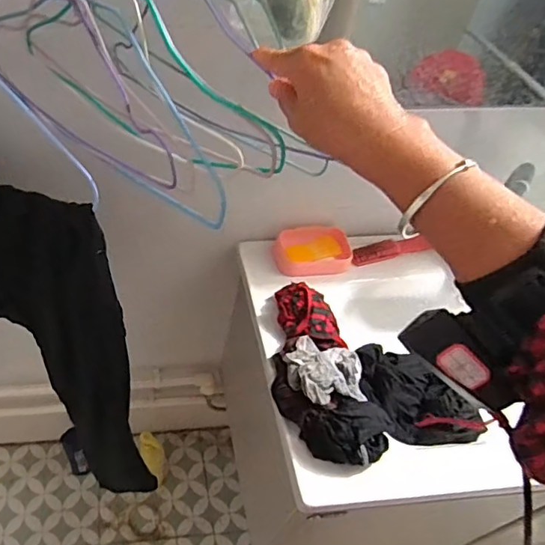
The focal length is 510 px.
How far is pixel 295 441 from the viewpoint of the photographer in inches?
27.30

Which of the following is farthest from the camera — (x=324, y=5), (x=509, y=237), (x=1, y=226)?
(x=1, y=226)

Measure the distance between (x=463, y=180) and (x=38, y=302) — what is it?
51.2cm

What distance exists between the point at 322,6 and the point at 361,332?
556mm

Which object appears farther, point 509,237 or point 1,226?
point 1,226

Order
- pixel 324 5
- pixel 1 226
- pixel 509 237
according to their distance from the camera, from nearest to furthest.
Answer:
pixel 509 237 → pixel 324 5 → pixel 1 226

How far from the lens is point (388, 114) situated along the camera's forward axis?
36.1cm

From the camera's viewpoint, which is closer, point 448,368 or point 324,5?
point 448,368

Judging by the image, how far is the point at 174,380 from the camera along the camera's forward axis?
1.198m

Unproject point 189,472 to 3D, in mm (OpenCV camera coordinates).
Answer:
(-240, 567, 1377)

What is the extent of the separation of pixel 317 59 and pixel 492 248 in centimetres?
16.9

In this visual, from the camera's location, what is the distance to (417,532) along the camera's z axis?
1370 mm

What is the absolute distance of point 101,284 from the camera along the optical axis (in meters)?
0.561

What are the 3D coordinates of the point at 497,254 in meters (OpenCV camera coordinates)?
(0.125, -0.008, 0.331)

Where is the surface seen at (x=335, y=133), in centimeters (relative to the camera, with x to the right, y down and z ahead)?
(3.7, -9.1, 36.5)

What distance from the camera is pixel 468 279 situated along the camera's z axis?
1.144 ft

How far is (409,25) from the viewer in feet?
7.539

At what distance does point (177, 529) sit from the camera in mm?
1261

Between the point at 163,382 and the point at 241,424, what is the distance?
0.725 feet

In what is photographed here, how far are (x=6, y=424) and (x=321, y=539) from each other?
0.917 metres

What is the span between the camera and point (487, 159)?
3.278 ft

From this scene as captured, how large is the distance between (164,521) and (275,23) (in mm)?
1205
